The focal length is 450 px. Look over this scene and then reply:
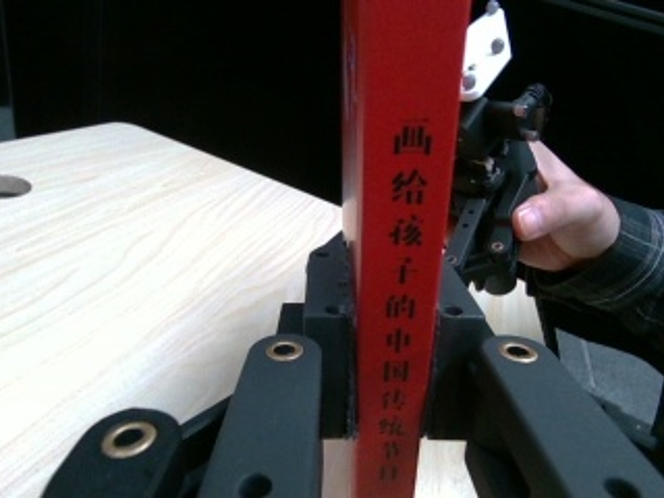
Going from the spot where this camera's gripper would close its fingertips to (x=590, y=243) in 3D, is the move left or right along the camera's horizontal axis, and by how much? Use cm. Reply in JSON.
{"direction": "right", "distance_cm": 15.7}

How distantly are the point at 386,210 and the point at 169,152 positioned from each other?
0.576m

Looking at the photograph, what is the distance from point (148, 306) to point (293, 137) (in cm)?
101.9

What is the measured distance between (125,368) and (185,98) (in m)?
1.381

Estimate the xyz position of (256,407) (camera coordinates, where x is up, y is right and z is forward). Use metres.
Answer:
(-0.021, -0.010, 0.061)

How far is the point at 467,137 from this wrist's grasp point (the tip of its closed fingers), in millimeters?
143

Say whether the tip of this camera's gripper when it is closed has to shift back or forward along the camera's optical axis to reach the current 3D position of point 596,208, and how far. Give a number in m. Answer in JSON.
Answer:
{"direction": "forward", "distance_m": 0.148}

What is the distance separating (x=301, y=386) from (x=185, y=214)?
42.3 cm

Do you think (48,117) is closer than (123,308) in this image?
No

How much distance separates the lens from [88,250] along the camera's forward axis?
1.202 ft

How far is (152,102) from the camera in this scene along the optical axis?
1.580m

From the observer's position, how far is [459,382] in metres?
0.080

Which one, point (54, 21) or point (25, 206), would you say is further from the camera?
point (54, 21)

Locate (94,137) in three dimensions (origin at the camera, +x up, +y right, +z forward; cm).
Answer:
(13.9, -29.7, 56.1)

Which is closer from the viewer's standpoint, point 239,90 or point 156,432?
point 156,432

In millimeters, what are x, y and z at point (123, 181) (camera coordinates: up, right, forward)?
(72, -224, 483)

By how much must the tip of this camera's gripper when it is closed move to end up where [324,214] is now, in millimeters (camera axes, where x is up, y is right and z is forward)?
(49, -19, 435)

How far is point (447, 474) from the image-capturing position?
0.269 metres

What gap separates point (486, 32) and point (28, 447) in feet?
1.013

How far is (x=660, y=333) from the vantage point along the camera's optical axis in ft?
1.111

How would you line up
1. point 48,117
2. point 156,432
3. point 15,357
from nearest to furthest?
point 156,432, point 15,357, point 48,117

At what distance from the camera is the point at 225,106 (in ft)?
4.584

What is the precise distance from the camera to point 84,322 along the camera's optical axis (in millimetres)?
300

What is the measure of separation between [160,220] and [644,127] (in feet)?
3.027

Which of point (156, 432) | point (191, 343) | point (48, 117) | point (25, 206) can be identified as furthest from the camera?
point (48, 117)

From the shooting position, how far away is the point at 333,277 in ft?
0.322

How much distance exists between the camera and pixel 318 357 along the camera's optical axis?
0.237ft
